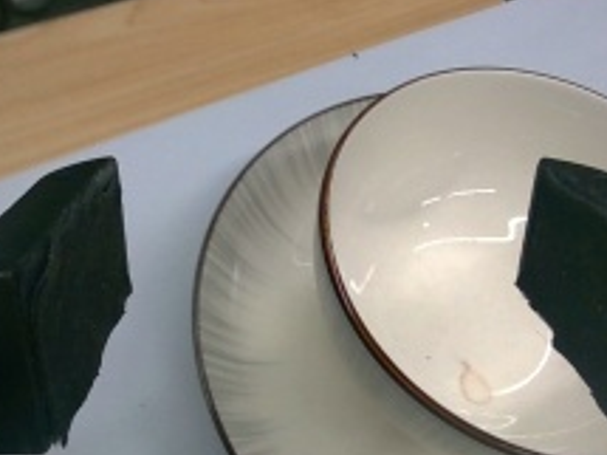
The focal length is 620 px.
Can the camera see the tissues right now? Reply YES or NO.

NO.

